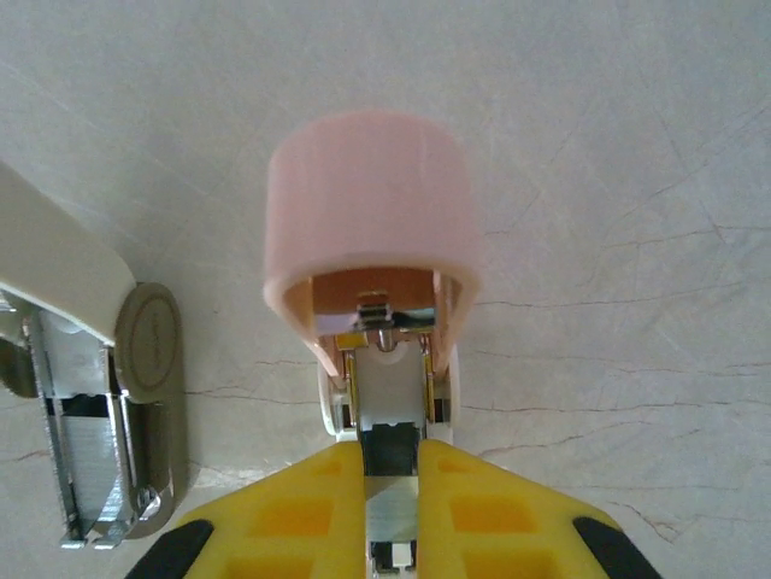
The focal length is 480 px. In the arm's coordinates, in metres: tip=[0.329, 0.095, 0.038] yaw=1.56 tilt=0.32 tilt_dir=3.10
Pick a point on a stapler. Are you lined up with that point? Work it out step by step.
Stapler: pixel (98, 332)
Where the gripper would land: (387, 461)
Gap right in the picture: about -0.052 m
Gap up in the picture: about 0.029 m
Picture right, in the arm's axes = (cos(yaw), sin(yaw)) = (cos(1.56), sin(1.56)) = (0.011, 1.000)
Picture up, in the arm's axes = (-sin(yaw), cos(yaw)) = (-1.000, 0.011)
Move = gap right * picture right + gap up * picture up = -0.052 * (0.011, 1.000) + 0.029 * (-1.000, 0.011) = (-0.030, -0.052) m
Goal = tip + move = (0.329, 0.095) + (-0.030, -0.052) = (0.299, 0.043) m
Length of the move = sqrt((-0.030)^2 + (-0.052)^2) = 0.060 m
Lined up (within 0.02 m)? 0.060 >= 0.02, so no
